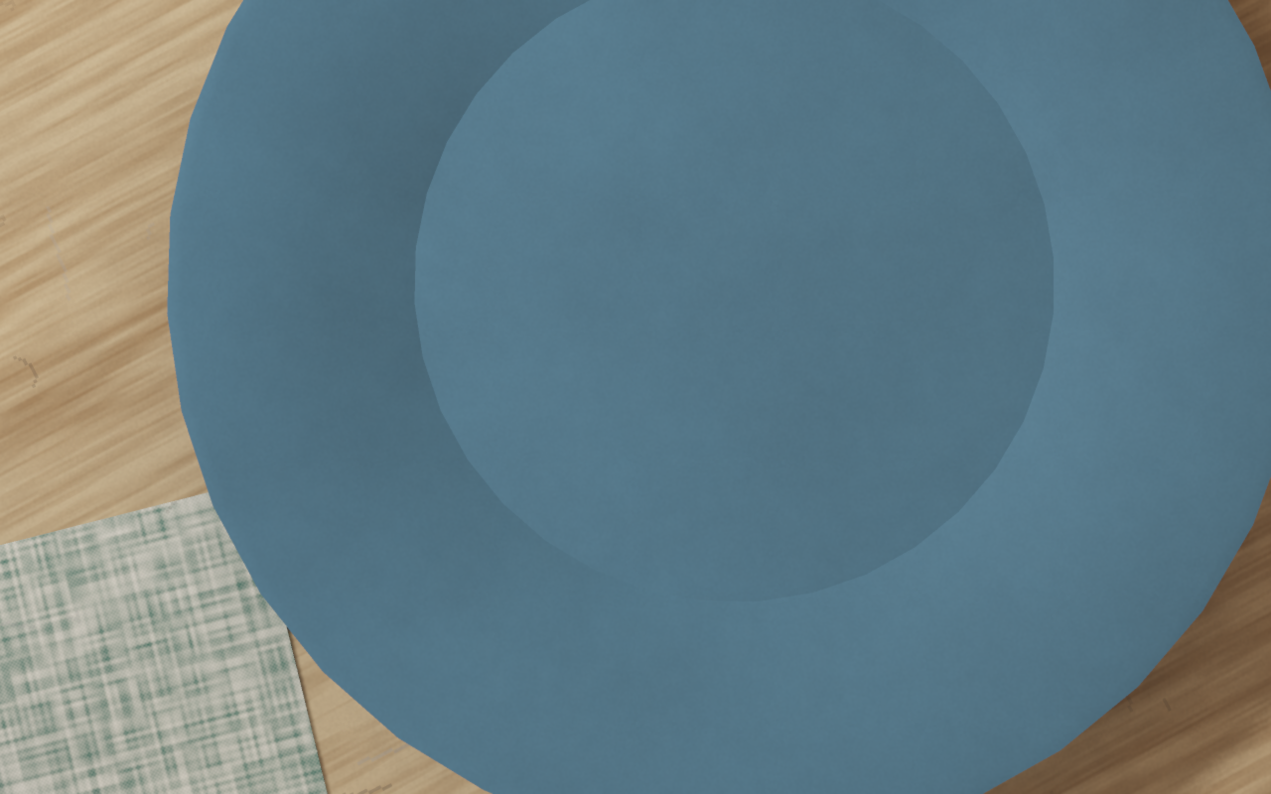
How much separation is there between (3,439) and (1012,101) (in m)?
0.229

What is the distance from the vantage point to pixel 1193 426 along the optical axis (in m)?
0.549

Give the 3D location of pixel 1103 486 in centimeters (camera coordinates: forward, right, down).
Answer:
(55.1, 9.9, 1.9)

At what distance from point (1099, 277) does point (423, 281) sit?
5.68 inches

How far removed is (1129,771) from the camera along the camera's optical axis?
0.558 meters

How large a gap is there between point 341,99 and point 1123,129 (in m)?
0.166

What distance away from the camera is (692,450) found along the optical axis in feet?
1.832

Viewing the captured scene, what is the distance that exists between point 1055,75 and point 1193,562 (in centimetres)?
10.7

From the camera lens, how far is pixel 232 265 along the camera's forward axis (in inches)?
21.67

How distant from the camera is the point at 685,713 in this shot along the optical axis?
0.547m

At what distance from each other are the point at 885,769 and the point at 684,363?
9.5 cm

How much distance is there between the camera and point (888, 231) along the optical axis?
56.2cm

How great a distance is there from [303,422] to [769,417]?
99 millimetres

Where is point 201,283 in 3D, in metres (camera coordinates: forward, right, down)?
(0.549, -0.091, -0.024)

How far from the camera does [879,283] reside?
0.561m

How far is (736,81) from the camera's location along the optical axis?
564 millimetres

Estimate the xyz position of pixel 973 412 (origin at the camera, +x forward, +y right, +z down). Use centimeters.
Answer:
(55.9, 7.2, 0.3)

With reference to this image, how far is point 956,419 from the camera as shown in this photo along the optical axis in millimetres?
559
